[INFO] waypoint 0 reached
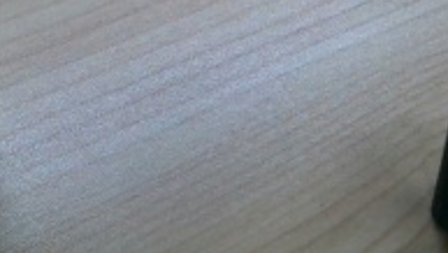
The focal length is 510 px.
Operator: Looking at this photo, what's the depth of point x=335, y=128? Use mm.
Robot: 110
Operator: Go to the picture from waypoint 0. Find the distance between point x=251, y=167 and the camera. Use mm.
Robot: 104
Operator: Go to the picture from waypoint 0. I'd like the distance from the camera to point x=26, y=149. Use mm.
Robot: 97
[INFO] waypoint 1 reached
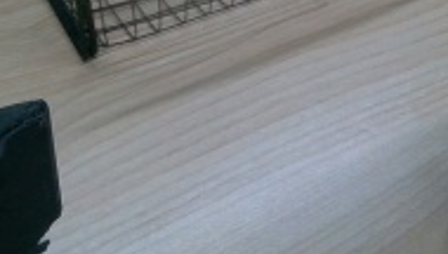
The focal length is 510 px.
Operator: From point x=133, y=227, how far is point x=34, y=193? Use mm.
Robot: 105
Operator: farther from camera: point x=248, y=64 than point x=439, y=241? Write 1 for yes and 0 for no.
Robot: 1
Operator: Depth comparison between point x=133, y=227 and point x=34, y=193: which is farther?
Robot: point x=133, y=227
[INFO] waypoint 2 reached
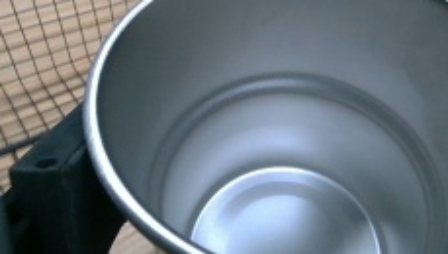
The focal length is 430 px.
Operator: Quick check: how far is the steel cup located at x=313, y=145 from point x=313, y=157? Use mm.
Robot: 4
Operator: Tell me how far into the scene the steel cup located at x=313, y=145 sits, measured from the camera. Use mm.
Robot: 122
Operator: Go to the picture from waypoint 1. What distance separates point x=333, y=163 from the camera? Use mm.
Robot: 201
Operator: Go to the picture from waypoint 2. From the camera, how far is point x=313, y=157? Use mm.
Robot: 124
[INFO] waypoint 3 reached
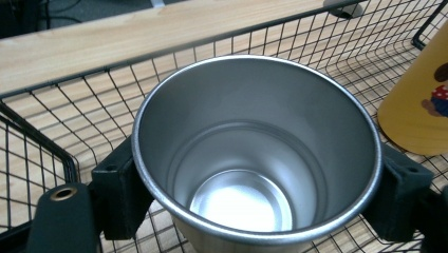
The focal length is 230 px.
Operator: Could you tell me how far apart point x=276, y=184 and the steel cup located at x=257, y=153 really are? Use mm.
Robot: 20
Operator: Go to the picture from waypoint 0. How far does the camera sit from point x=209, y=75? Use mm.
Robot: 110
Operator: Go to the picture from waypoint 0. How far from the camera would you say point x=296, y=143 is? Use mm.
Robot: 108
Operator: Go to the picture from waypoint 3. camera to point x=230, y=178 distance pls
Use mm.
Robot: 128
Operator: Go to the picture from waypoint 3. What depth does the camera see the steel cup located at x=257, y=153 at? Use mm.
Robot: 120
